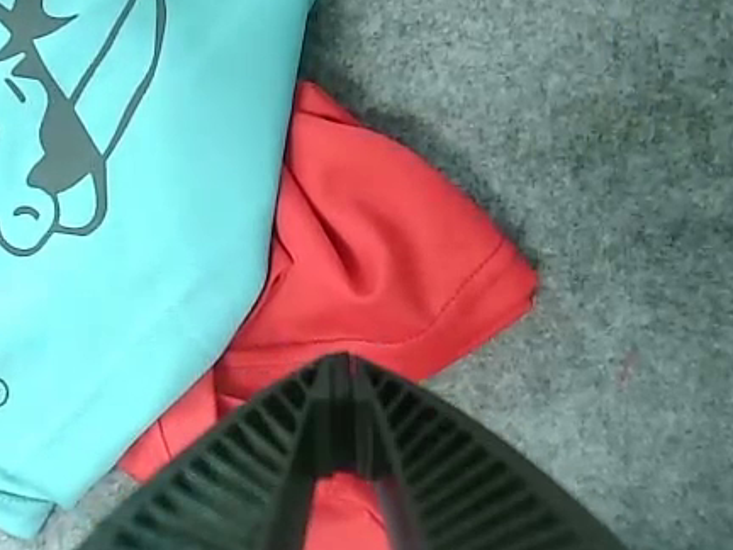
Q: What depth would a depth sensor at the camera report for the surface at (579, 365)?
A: 260 mm.
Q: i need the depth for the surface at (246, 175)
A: 231 mm.
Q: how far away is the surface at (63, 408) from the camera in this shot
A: 252 mm.
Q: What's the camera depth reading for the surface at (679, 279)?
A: 255 mm.
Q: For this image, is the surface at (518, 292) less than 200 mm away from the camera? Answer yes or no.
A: No.
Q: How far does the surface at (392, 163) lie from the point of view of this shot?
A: 239 mm.
